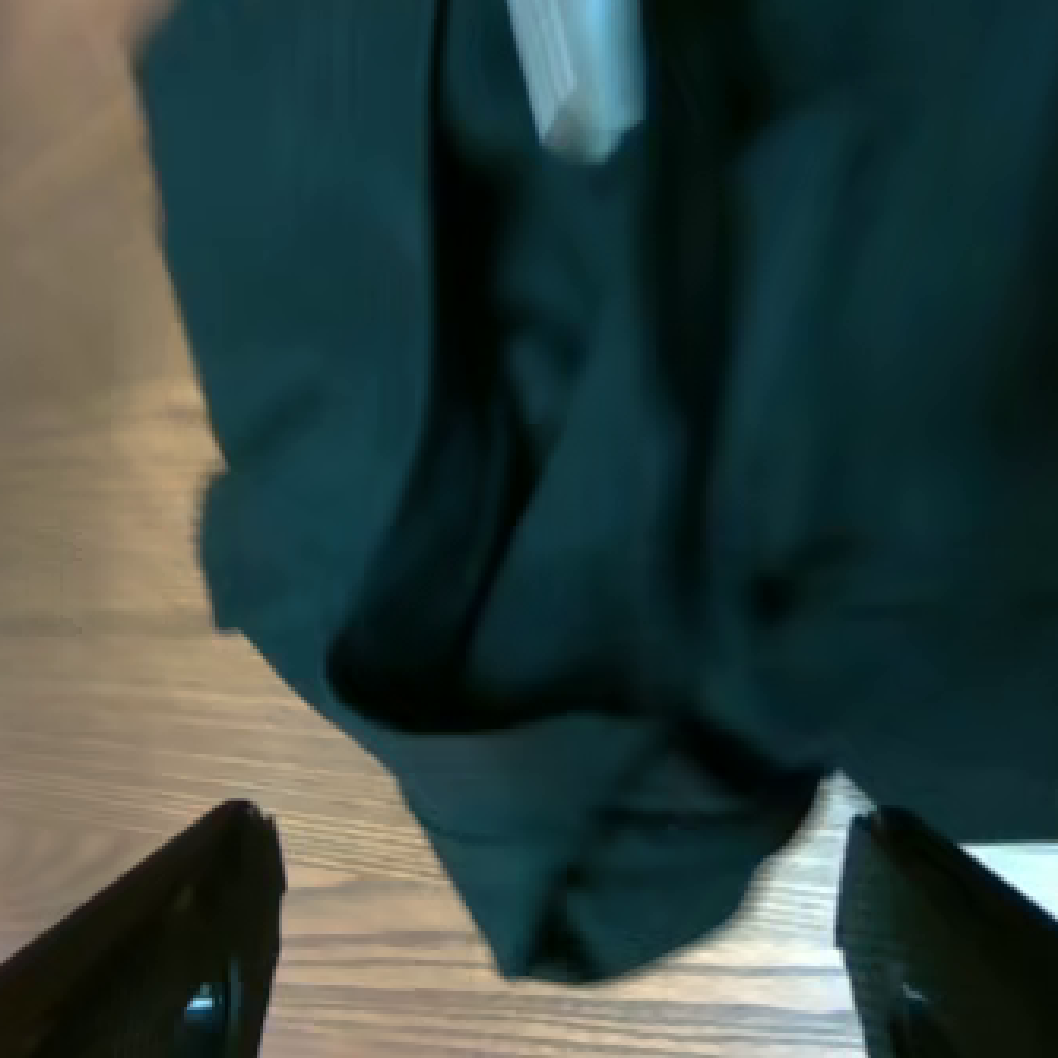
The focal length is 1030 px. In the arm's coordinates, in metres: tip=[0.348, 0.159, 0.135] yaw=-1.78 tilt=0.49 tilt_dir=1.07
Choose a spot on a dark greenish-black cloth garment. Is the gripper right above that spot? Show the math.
Dark greenish-black cloth garment: pixel (682, 410)
Spot straight below the gripper: (860, 485)
Offset right in the picture ≈ -0.035 m
Offset up in the picture ≈ 0.014 m
Picture right, in the arm's axes = (cos(yaw), sin(yaw)) = (cos(-1.78), sin(-1.78)) = (-0.208, -0.978)
Picture up, in the arm's axes = (-sin(yaw), cos(yaw)) = (0.978, -0.208)
Move = offset right · picture right + offset up · picture up = -0.035 · (-0.208, -0.978) + 0.014 · (0.978, -0.208) = (0.021, 0.031) m
Target = tip + move = (0.348, 0.159) + (0.021, 0.031) = (0.369, 0.190) m
Distance to move = √(0.021² + 0.031²) = 0.037 m
Lined up (within 0.02 m)? 0.037 ≥ 0.02, so no
